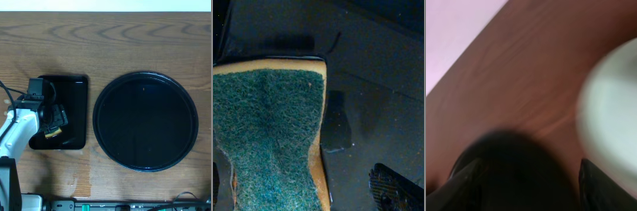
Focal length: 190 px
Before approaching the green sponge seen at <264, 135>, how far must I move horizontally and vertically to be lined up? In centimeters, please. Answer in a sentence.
The sideways and vertical offset from the gripper's axis to the green sponge seen at <264, 135> is 1.3 cm left and 2.3 cm up.
